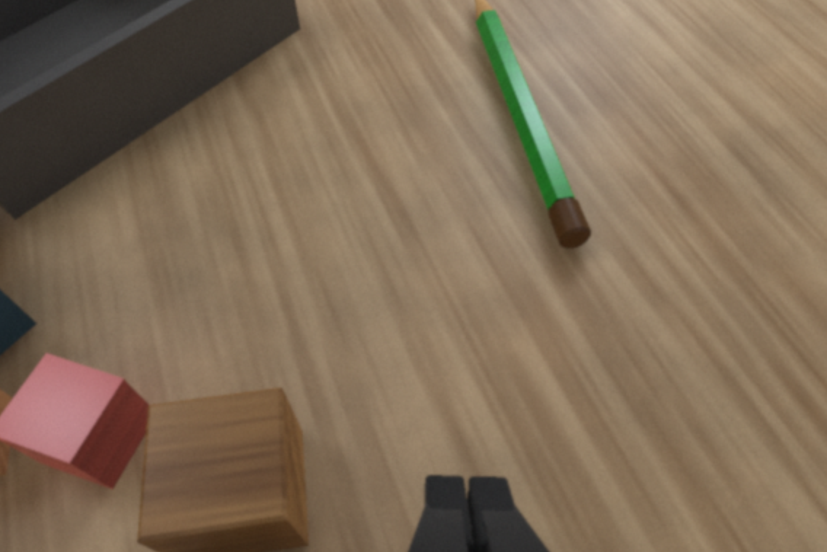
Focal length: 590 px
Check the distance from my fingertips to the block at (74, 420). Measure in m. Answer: I estimate 0.096 meters.
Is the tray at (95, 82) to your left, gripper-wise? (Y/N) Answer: Y.
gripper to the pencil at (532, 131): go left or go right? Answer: That's right.
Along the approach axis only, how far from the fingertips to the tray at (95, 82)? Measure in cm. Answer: Approximately 8.2 centimeters.
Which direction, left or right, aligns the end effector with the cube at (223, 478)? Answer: The cube at (223, 478)? left.
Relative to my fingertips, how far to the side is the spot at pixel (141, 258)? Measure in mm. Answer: My estimate is 104 millimeters left.
